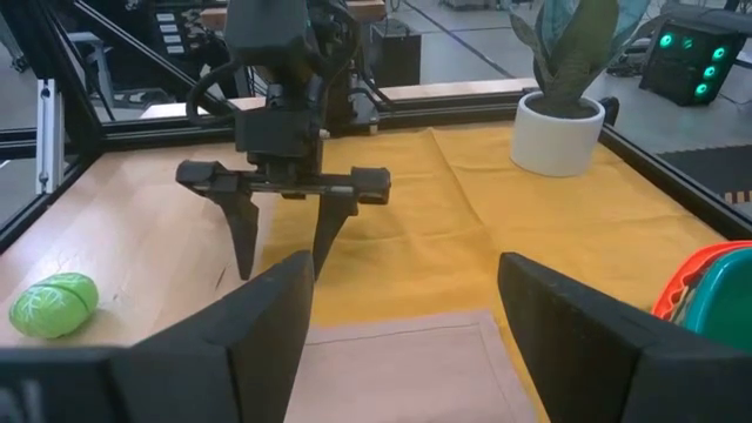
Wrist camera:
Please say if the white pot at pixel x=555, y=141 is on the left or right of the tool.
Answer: Right.
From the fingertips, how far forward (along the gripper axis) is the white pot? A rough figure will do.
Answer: About 34 centimeters.
